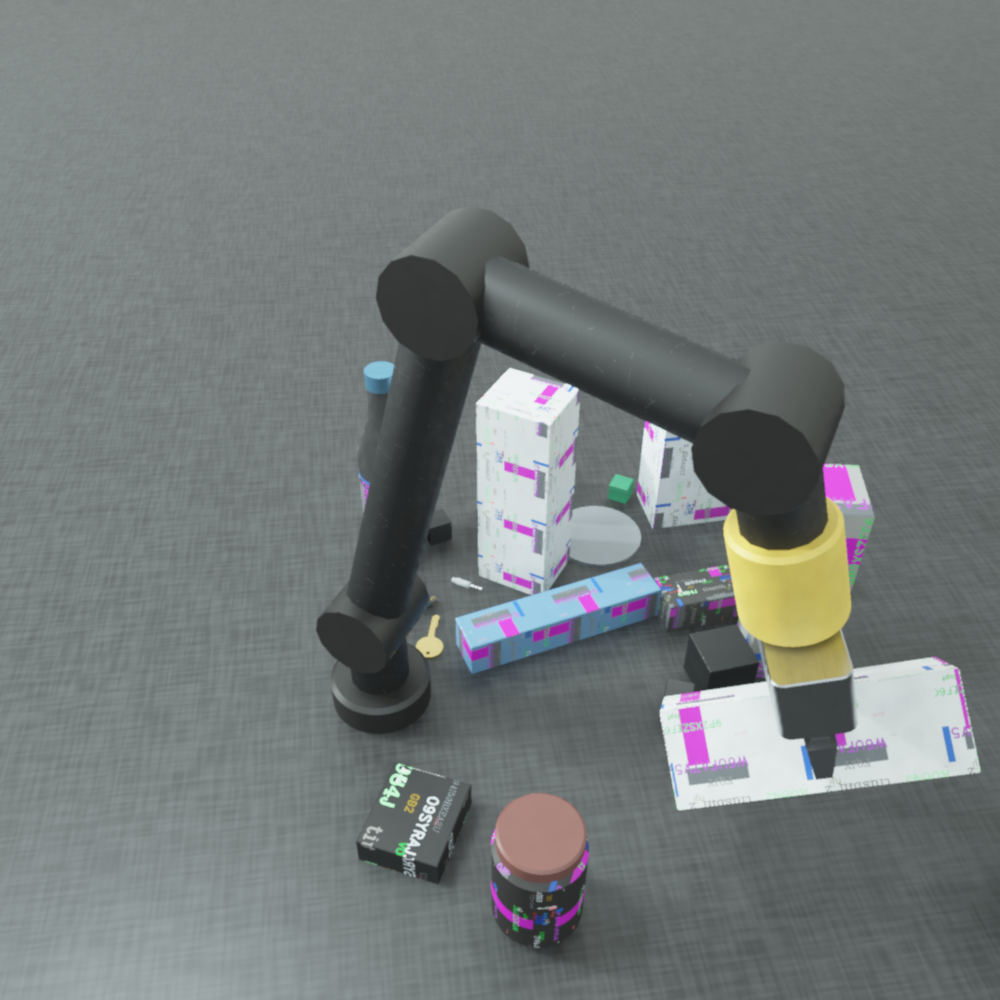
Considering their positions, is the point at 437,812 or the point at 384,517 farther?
the point at 437,812

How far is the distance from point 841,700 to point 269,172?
160.0 centimetres

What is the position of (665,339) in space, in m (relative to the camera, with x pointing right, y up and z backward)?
(0.093, 0.090, -0.571)

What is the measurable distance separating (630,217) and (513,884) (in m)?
1.299

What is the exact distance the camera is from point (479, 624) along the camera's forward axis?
96.3 cm

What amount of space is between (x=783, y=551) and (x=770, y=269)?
1114mm

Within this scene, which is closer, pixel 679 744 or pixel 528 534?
pixel 679 744

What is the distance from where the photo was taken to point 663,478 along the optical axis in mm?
1079

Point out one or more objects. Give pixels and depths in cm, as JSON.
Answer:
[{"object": "cube", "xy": [720, 659], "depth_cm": 91.7}]

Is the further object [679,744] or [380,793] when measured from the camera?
[380,793]

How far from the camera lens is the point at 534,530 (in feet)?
3.240

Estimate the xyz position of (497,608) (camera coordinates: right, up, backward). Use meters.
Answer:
(-0.002, -0.105, -0.979)

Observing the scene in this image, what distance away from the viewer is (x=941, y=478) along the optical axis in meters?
1.196

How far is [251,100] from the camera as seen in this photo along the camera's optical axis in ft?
7.177

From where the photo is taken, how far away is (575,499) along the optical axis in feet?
3.819

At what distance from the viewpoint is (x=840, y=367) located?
1.381 metres

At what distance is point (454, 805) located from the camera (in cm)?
82.4

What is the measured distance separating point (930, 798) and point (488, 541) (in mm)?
464
